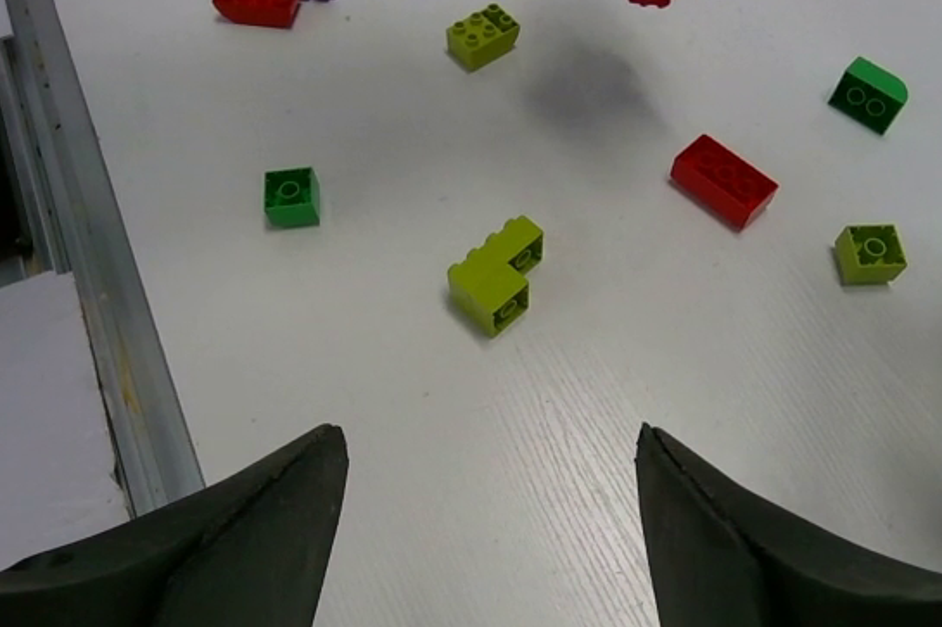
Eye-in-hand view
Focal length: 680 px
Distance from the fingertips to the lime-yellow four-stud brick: 44.6 centimetres.
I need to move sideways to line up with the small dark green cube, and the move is 14.4 centimetres left.
